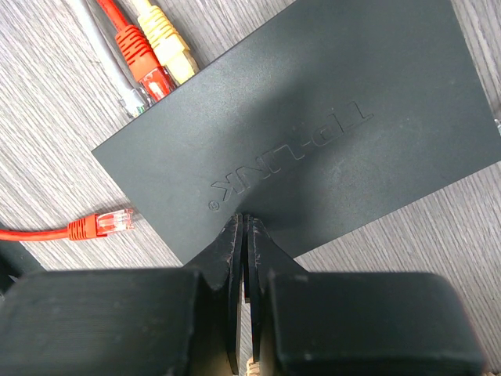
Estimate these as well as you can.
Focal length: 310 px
> How far must you still advance to be level with the yellow plug? Reply in plain English.
5.2 centimeters from the fingertips.
> The yellow plug, left of the hand or right of it? Reply in plain English.
Left, judging by the image.
